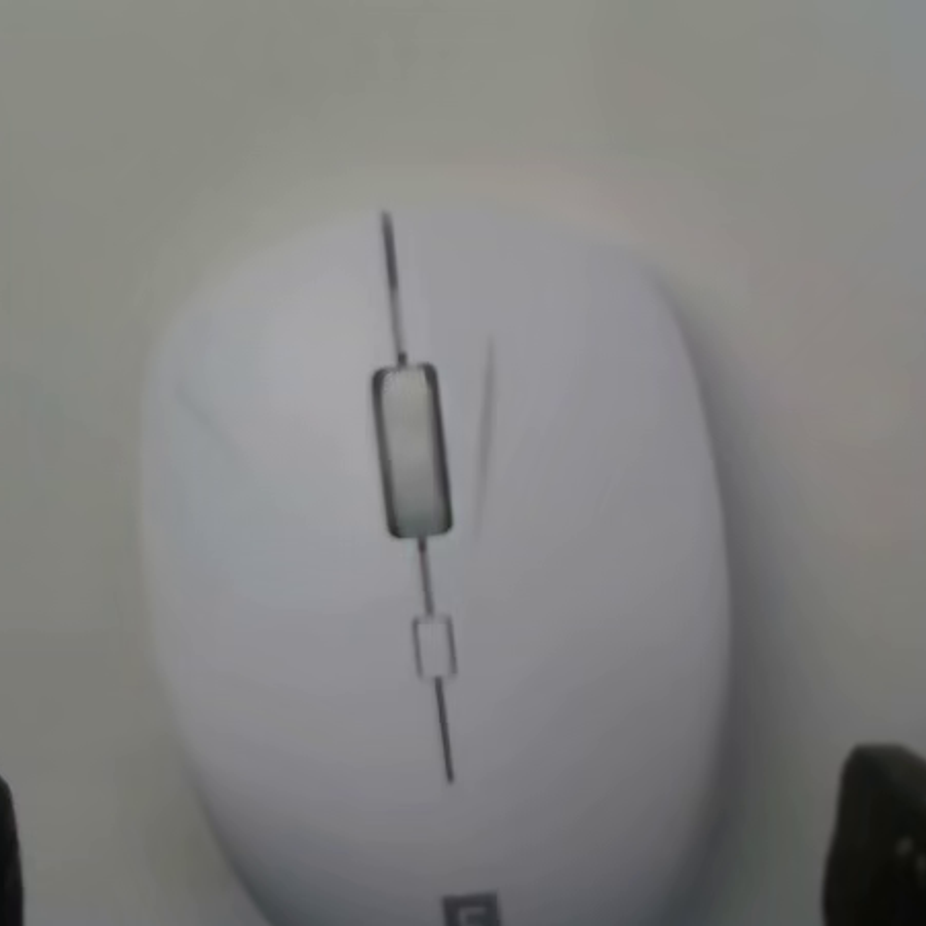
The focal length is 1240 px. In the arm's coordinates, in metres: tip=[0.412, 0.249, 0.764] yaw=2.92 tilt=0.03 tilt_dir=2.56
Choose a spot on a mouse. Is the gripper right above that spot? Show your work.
Mouse: pixel (430, 575)
Spot straight below the gripper: (411, 803)
Error right in the image ≈ 0.002 m
Error up in the image ≈ 0.024 m
Image right, in the arm's axes = (cos(yaw), sin(yaw)) = (cos(2.92), sin(2.92)) = (-0.976, 0.220)
Image up, in the arm's axes = (-sin(yaw), cos(yaw)) = (-0.220, -0.976)
Move = error right · image right + error up · image up = 0.002 · (-0.976, 0.220) + 0.024 · (-0.220, -0.976) = (-0.007, -0.023) m
New position = tip + move = (0.412, 0.249) + (-0.007, -0.023) = (0.405, 0.226) m
Length of the move = √((-0.007)² + (-0.023)²) = 0.024 m
Lined up (within 0.02 m)? 0.024 ≥ 0.02, so no
